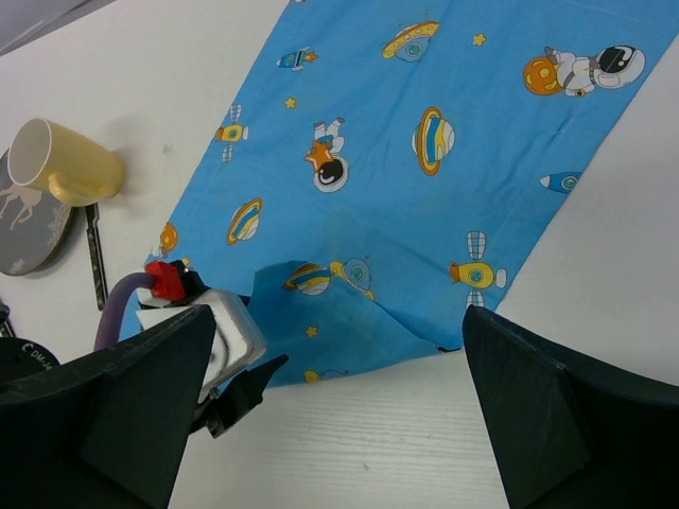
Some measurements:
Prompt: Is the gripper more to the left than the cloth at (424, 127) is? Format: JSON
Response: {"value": true}

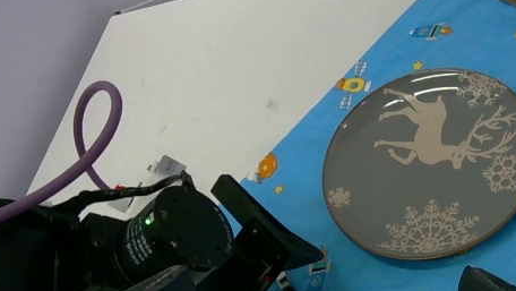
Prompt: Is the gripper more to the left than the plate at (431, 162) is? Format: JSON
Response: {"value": true}

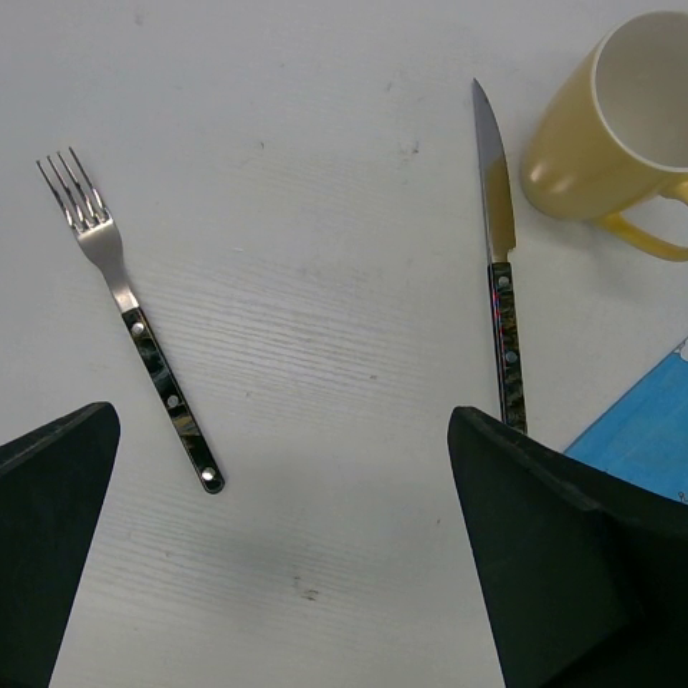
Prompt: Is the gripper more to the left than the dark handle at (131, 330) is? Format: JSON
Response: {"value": false}

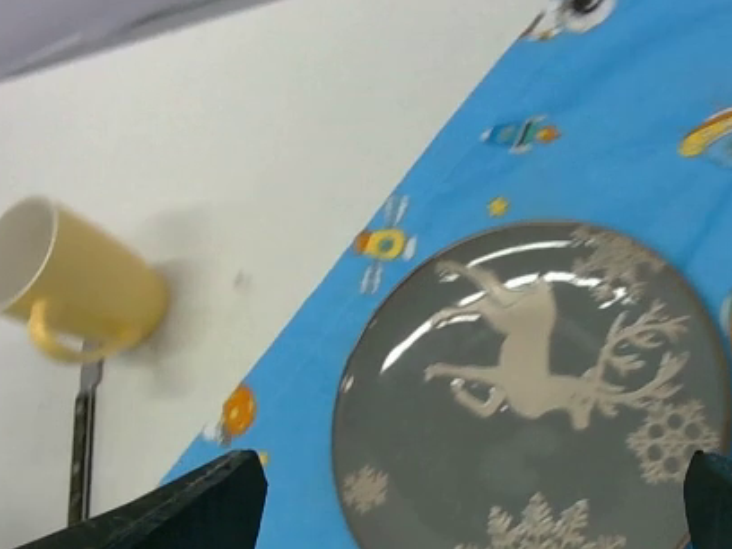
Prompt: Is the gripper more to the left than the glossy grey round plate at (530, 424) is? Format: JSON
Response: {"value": true}

